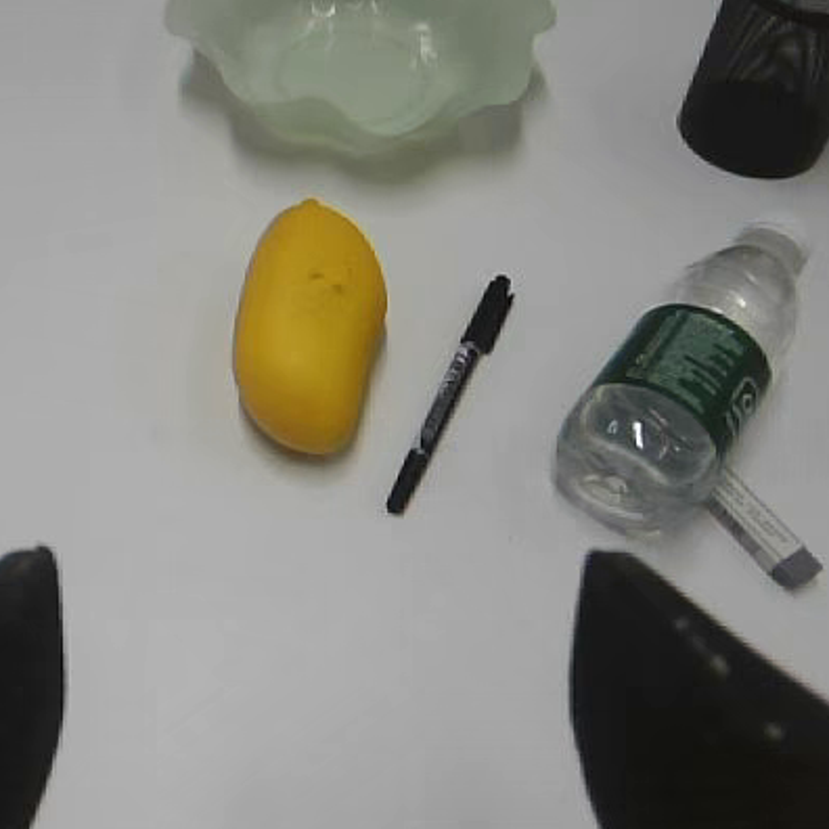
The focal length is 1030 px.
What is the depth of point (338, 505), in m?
0.430
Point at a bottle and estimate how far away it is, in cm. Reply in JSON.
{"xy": [647, 438], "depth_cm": 39.4}
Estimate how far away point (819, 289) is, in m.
0.511
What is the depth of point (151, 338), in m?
0.485
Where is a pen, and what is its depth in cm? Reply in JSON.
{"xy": [480, 338], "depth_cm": 47.8}
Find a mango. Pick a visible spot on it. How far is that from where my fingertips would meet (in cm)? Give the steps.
Where the fingertips would meet: pixel (310, 620), depth ~ 12.0 cm
Mango: pixel (312, 300), depth ~ 43.1 cm
Ahead = object depth - fingertip depth = 43.1 - 12.0 = 31.1 cm
Right of the fingertips ~ 0.7 cm
Down from the fingertips ~ -5.2 cm
Total distance = sqrt(ahead**2 + right**2 + down**2) = sqrt(31.1**2 + 0.7**2 + (-5.2)**2) = 31.5 cm
